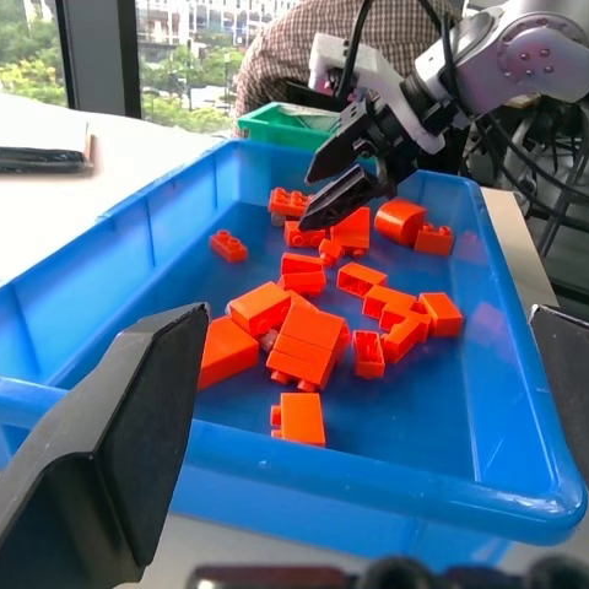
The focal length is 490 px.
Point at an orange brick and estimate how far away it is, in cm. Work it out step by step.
Position in the image: (296, 416)
Edge pixels: (270, 419), (323, 419)
Span in pixels = 323 − 270 = 53 px
Physical span ≈ 2.3 cm
Depth = focal length × physical span / span in pixels = 490 × 2.3 / 53 = 21.3 cm
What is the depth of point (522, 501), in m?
0.133
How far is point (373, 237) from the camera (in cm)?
41.4
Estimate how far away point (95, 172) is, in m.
0.478
